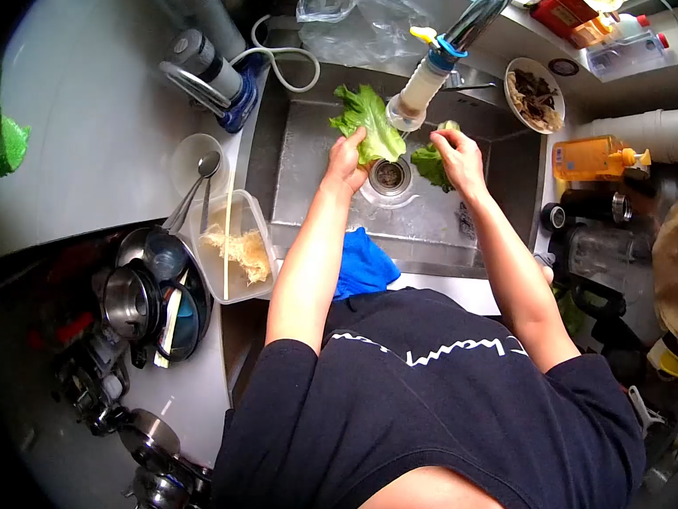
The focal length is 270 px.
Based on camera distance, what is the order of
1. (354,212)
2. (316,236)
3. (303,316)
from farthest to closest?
(354,212) → (316,236) → (303,316)

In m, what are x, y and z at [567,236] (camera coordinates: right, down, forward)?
(0.500, -0.032, 0.443)

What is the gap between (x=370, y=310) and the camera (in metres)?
0.379

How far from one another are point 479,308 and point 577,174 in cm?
39.5

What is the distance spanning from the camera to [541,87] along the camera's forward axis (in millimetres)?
395

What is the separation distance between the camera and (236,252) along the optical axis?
0.409m

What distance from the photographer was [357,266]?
466 millimetres

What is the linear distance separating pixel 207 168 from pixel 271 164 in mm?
215

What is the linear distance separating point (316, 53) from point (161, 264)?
47.1 centimetres

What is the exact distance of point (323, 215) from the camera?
0.370 m

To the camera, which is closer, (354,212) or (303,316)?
(303,316)

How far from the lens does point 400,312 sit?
34.1 cm

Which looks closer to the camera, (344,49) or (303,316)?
(303,316)

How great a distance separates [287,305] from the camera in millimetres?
312

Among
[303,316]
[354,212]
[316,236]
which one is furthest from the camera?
[354,212]

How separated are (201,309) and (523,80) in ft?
2.592

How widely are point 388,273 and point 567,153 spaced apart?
481mm

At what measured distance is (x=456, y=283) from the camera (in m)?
0.502

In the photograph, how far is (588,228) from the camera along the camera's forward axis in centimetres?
45.0

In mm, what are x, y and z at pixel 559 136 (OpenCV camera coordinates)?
(535, -288, 457)

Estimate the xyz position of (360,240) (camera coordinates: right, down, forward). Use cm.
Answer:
(3.7, -2.4, 46.7)

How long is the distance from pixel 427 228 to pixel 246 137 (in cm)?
49.8
